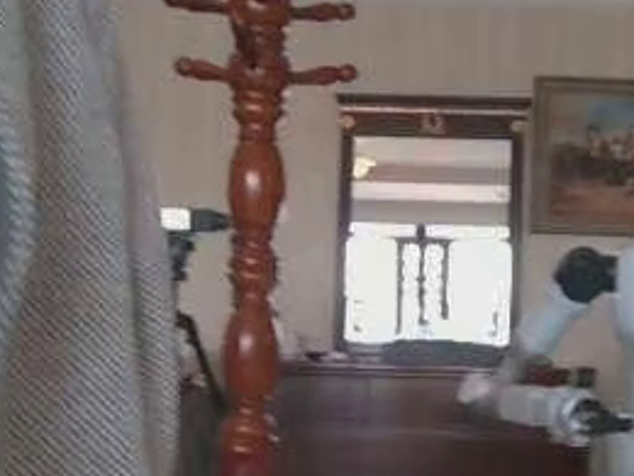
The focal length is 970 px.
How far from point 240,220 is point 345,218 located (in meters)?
2.36

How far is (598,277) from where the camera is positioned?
1.92 m

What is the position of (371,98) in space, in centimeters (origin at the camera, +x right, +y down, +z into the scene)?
(22.1, -52.7, 376.1)

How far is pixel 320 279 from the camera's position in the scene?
12.190 ft

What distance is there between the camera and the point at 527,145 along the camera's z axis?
3.64m

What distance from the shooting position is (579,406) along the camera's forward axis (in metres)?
1.61

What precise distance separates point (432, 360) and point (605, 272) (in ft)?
4.93

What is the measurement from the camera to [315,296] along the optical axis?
3.71 m

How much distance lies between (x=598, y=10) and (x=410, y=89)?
0.79m

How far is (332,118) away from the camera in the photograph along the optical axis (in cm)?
378.6

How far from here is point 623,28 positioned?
3.69 metres

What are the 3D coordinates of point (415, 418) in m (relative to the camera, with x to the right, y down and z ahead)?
(0.338, 0.615, 3.226)

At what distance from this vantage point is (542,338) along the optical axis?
6.489 feet

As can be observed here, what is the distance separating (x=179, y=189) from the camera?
153.30 inches

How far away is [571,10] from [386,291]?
1.31 m

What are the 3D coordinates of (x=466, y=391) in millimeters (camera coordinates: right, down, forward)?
(329, 336, 2062)
